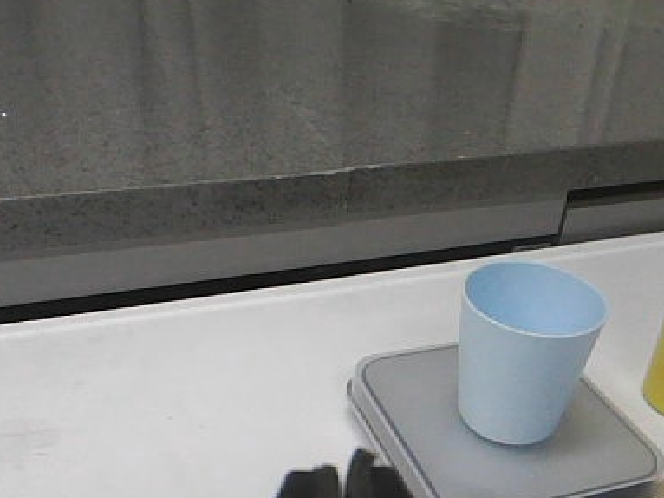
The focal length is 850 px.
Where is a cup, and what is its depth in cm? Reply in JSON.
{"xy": [514, 339], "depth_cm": 42.3}
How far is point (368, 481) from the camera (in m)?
0.113
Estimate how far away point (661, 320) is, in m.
0.663
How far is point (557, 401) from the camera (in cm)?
45.5
